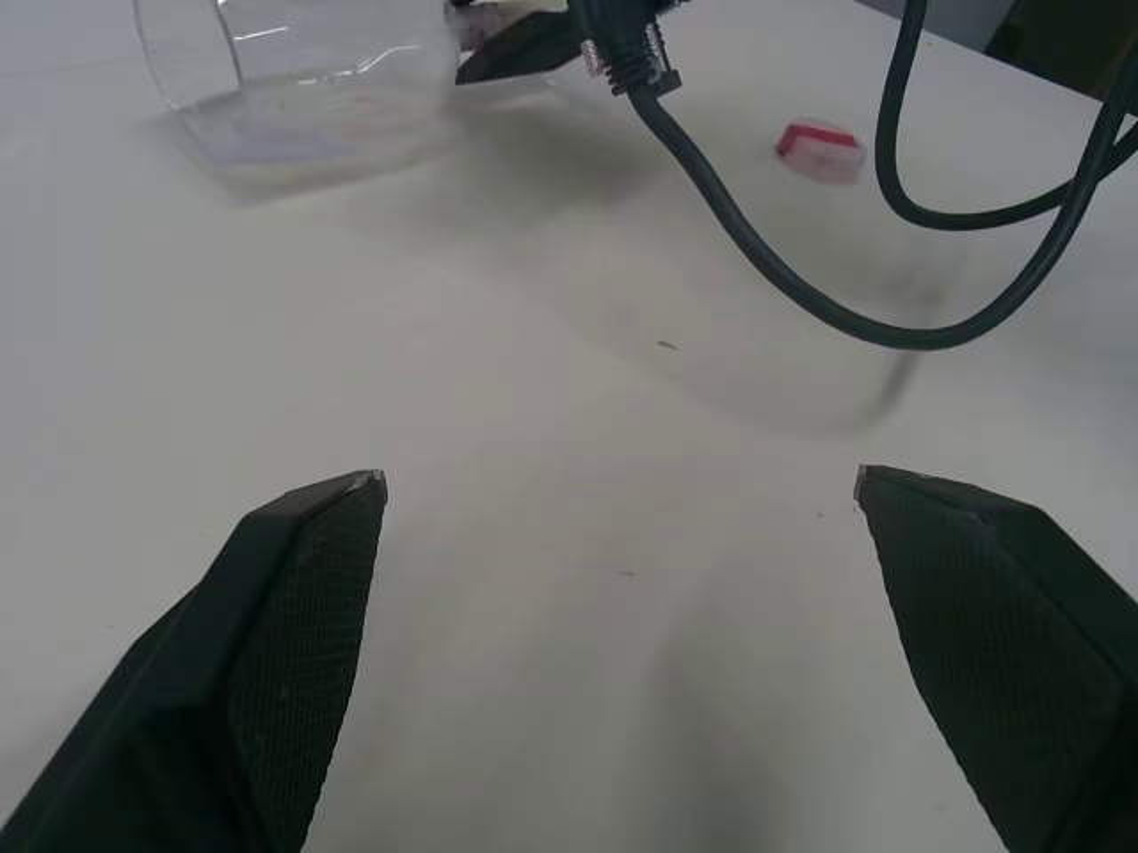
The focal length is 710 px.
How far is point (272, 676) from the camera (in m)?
0.065
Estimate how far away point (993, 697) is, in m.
0.071
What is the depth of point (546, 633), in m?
0.130
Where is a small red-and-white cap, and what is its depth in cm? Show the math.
Location: (818, 148)
Endpoints: (783, 134), (861, 169)
Size in the image = √((861 − 783)² + (169 − 134)²) = 85 px
Real size ≈ 3.9 cm
Distance from the camera = focal length × real size ÷ size in the image = 710 × 3.9 ÷ 85 = 32.6 cm
